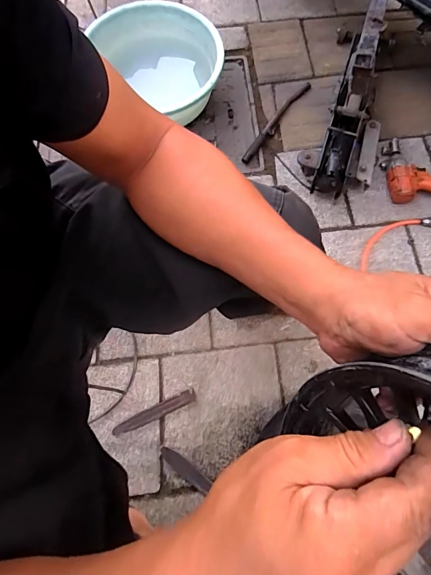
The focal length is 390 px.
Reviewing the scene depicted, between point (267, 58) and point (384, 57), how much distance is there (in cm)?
33.5

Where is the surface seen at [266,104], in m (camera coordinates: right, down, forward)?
(0.154, -0.542, 1.044)

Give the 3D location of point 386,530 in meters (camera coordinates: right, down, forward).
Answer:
(0.081, 0.109, 0.190)

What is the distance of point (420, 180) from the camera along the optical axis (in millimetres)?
866

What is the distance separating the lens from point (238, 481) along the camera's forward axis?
9.28 inches

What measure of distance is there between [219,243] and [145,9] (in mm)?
955

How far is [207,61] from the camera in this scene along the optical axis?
104.6 centimetres

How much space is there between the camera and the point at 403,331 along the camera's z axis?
238 mm

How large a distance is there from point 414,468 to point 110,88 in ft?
1.092

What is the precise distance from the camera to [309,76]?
103.9 centimetres

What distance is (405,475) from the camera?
20.3 cm

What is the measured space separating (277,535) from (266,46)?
1.231m

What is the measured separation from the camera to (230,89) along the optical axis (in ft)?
3.511

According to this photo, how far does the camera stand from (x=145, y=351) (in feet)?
2.874

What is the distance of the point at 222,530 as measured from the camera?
0.228 meters

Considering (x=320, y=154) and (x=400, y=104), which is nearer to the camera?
(x=320, y=154)

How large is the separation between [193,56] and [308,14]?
14.89 inches

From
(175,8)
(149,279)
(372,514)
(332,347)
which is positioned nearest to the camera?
(372,514)

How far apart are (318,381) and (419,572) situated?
0.130 metres

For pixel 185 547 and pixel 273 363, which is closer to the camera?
pixel 185 547

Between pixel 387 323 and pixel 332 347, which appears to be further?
pixel 332 347

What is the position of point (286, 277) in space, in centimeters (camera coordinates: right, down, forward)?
(5.9, -1.2, 30.2)

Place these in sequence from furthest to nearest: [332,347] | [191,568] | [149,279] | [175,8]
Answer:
1. [175,8]
2. [149,279]
3. [332,347]
4. [191,568]
